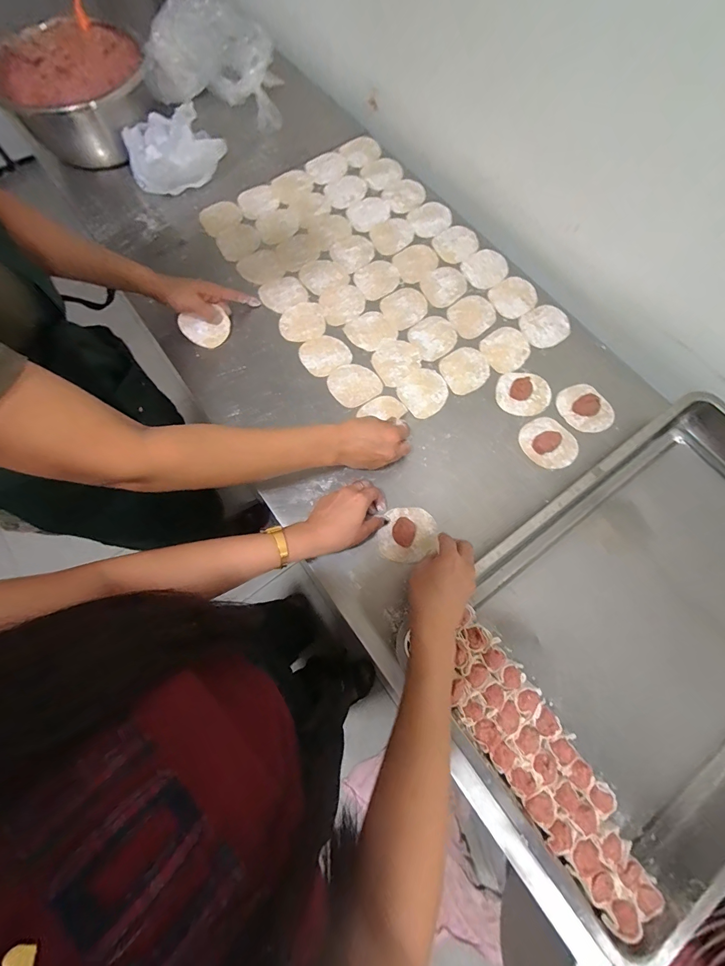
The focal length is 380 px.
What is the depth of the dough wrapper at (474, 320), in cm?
65.6
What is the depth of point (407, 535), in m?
0.52
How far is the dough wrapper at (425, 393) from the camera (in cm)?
61.0
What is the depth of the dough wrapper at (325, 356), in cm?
63.6
